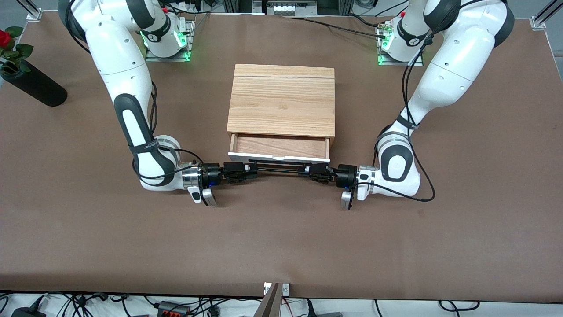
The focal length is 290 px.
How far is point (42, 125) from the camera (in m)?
1.164
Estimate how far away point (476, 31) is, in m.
0.631
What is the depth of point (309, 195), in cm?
107.1
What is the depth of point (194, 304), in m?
0.959
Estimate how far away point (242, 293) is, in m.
0.963
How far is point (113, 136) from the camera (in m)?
1.144
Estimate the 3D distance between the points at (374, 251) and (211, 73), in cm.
96.8
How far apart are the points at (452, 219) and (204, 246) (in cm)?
89.6
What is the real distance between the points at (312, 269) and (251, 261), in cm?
21.2
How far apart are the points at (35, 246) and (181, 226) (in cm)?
51.1
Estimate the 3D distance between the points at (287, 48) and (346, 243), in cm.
85.2
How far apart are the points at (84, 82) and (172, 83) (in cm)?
37.9
